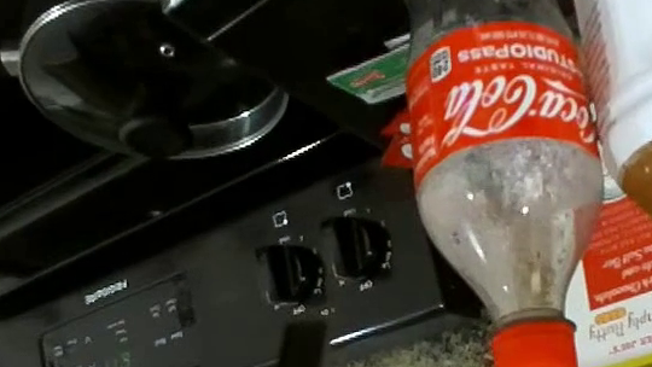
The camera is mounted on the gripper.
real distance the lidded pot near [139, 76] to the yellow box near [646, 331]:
427 mm
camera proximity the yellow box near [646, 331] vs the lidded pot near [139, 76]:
The yellow box
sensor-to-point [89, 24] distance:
673 mm
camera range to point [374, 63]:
493 mm
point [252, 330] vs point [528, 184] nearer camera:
Point [528, 184]
